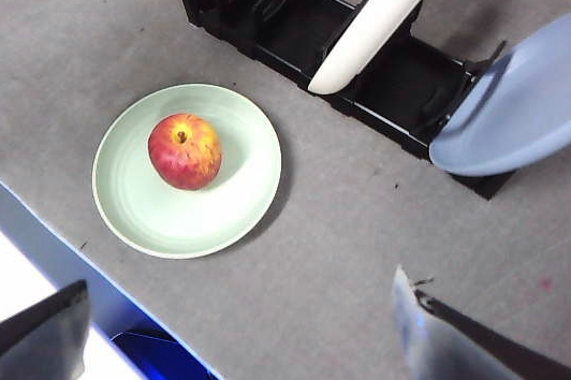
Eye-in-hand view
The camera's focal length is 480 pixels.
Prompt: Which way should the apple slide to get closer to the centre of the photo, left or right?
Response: Right.

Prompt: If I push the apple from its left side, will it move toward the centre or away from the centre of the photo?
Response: Toward the centre.

